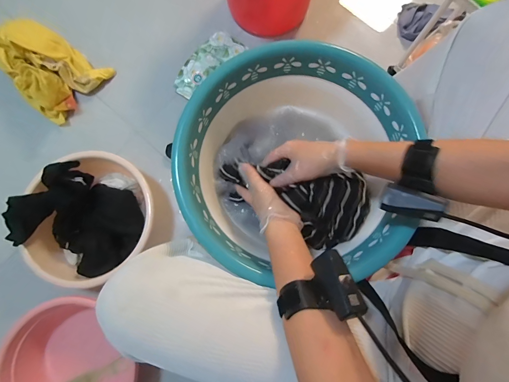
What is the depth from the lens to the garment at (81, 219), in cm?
69.2
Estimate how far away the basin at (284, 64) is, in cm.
47.6
